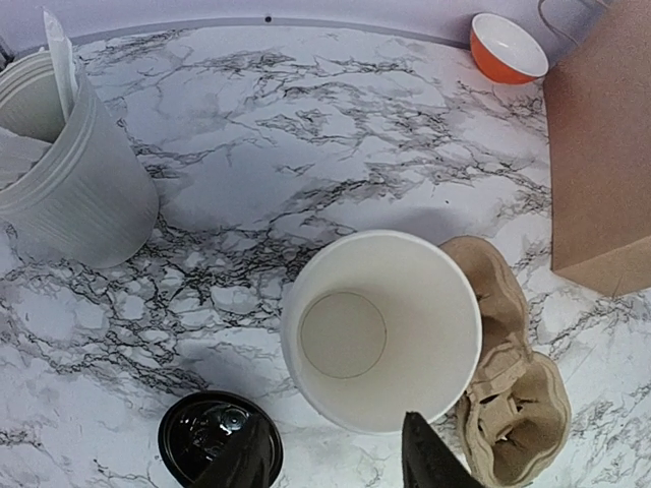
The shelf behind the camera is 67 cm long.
**The paper bag located at x=600, y=153 and the black lid located at x=204, y=438: which is further from the camera?**
The paper bag.

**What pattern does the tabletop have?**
It has a marble pattern with dark grey veins on white.

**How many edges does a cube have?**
A cube has 12 edges.

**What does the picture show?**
A white cup, a brown molded cup carrier, a black lid, a translucent container, a small orange and white bowl and a brown bag or box sit on a marbled surface, with dark gripper tips at the bottom edge.

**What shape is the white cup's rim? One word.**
Round

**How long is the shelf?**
The shelf is 67 cm long.

